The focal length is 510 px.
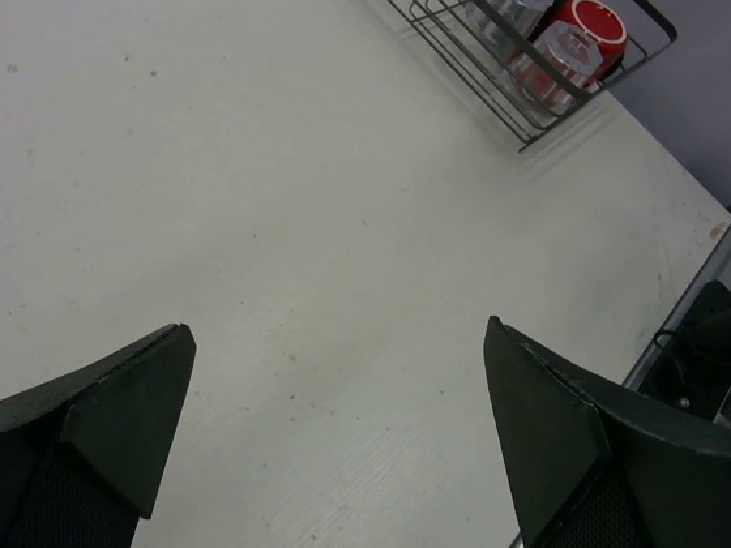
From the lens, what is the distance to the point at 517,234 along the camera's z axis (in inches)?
20.55

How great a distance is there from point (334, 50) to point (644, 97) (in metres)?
0.469

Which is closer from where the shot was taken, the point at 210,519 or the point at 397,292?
the point at 210,519

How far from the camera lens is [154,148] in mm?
417

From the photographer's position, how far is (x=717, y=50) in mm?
636

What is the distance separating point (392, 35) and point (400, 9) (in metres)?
0.050

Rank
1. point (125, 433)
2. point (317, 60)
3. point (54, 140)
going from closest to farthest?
point (125, 433) < point (54, 140) < point (317, 60)

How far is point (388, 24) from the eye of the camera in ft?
1.931

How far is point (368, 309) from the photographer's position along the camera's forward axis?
42.6cm

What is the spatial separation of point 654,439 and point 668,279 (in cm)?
58.9

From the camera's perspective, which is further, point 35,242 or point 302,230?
point 302,230

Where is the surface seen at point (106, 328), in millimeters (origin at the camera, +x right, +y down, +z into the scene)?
(-179, 37, 348)

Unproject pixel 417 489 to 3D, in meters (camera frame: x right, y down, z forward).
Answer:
(0.038, 0.160, 0.379)

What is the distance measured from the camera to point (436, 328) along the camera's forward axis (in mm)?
442

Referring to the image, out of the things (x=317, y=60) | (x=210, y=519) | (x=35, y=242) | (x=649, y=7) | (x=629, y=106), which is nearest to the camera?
(x=210, y=519)

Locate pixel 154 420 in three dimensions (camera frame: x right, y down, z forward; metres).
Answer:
(-0.052, 0.036, 0.124)

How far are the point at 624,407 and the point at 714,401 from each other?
52.0cm

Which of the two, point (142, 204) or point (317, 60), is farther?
point (317, 60)

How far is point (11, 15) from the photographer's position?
0.420 metres

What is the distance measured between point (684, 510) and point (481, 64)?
62.4cm

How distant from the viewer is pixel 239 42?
49.7 centimetres

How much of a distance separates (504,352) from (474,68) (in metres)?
0.554

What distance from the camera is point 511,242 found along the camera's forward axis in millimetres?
515
